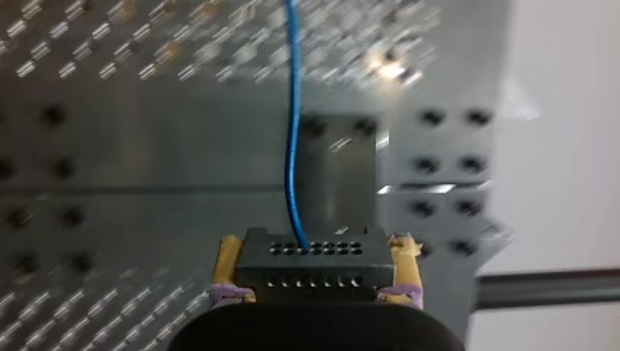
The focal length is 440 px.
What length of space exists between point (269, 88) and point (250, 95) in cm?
1.2

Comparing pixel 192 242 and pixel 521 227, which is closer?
pixel 192 242

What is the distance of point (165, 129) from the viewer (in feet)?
0.815

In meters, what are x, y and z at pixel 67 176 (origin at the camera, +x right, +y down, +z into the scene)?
(-0.137, -0.007, 0.248)

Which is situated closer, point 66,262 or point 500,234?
point 66,262

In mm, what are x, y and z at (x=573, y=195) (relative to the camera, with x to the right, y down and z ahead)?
(196, 5, 331)

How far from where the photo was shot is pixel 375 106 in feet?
0.866

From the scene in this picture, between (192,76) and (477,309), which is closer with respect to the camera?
(192,76)

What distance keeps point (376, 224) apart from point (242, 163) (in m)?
0.096

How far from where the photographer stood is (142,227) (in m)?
0.265

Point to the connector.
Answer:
[315, 263]

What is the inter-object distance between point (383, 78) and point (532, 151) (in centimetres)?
13.1

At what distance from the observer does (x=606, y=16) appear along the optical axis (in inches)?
11.14

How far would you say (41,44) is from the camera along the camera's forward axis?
22.6cm

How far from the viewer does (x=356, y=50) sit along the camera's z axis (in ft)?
0.827

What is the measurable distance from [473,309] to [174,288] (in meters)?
0.212

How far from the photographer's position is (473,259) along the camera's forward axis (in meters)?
0.308

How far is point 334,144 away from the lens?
0.263 m
